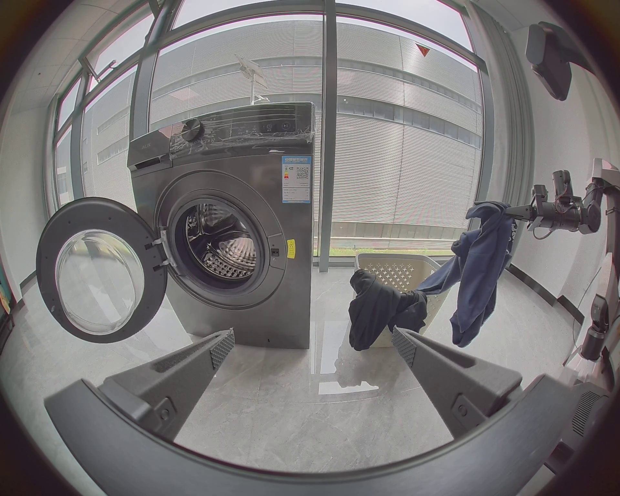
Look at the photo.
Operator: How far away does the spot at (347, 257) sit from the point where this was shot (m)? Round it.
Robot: Looks like 1.33 metres.
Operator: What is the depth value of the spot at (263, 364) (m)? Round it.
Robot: It's about 0.58 metres away.
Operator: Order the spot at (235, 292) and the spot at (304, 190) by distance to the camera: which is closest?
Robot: Looks like the spot at (304, 190).
